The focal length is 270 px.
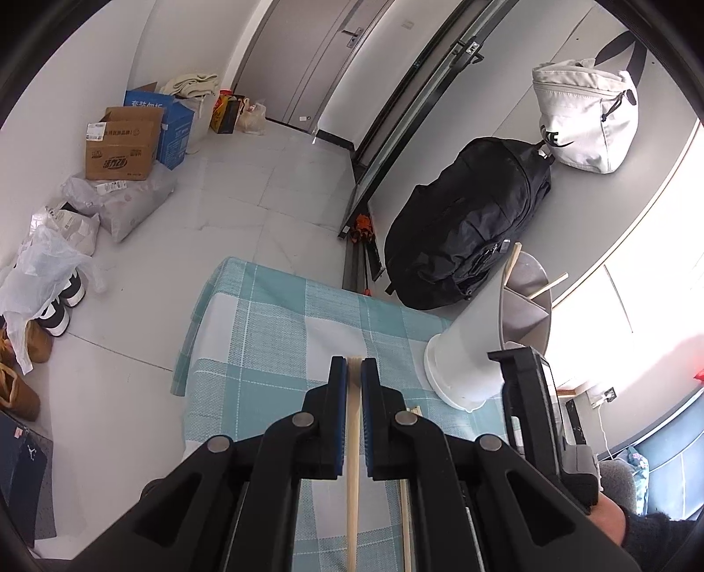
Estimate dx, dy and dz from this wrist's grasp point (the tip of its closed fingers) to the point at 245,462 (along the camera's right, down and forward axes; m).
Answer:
(-0.030, 0.012, -0.067)

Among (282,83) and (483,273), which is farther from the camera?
(282,83)

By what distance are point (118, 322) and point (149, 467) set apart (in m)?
0.38

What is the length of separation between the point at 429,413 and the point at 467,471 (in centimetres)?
24.3

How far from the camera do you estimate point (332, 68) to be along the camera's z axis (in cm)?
163.9

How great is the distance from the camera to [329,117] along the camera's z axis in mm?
1998

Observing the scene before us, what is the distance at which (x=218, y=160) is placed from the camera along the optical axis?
1169mm

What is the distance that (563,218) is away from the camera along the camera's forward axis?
1.357 feet

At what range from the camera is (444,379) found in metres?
0.30

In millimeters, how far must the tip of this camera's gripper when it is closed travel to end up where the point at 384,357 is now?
188

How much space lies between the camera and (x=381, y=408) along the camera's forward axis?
0.09 metres

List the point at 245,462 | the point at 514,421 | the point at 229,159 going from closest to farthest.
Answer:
the point at 245,462 → the point at 514,421 → the point at 229,159

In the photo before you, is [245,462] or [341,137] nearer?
[245,462]

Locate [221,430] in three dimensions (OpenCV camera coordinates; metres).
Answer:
(-0.101, 0.100, 0.176)

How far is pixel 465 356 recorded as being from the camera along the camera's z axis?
0.887ft

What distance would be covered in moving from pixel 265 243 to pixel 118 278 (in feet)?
1.83

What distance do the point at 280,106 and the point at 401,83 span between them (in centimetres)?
105.4

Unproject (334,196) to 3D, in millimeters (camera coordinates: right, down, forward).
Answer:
(-95, -586, 1450)

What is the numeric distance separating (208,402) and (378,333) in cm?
21.2

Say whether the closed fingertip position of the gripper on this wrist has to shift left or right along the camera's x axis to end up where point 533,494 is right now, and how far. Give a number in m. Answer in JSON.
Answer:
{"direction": "right", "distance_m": 0.046}

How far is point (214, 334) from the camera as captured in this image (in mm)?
224

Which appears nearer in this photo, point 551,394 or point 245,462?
point 245,462

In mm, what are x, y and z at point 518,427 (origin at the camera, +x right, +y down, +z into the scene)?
(100, 76, 127)

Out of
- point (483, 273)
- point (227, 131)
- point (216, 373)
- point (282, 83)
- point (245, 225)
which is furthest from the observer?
point (282, 83)

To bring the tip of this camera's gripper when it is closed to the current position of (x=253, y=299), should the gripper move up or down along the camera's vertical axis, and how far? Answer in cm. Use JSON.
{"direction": "up", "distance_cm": 3.5}

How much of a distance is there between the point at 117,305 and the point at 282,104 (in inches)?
85.97

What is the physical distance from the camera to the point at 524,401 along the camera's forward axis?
0.12 m
